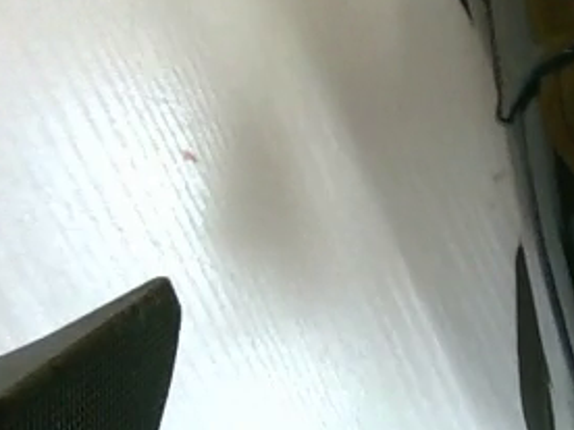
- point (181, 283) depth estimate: 233 millimeters.
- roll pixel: Not in view.
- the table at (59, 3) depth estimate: 217 millimeters.
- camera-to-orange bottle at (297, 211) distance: Not in frame.
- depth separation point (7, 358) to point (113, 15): 105 millimeters.
